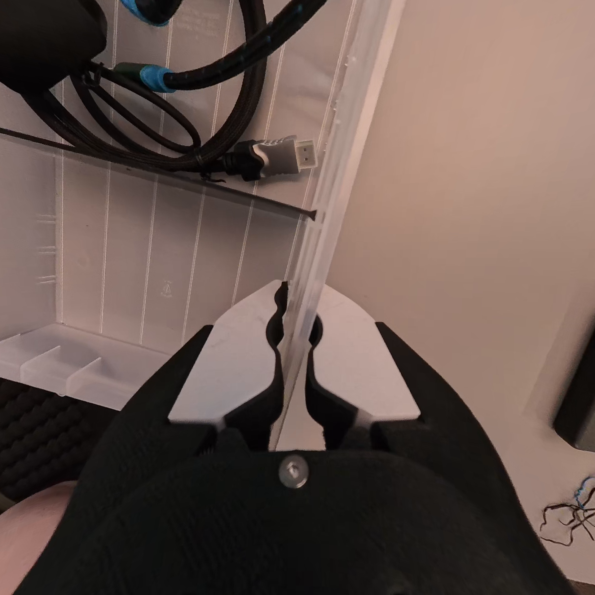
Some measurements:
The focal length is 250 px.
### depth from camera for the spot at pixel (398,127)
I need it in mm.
It's roughly 159 mm from the lens.

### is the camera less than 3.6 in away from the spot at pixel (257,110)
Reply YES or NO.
NO.

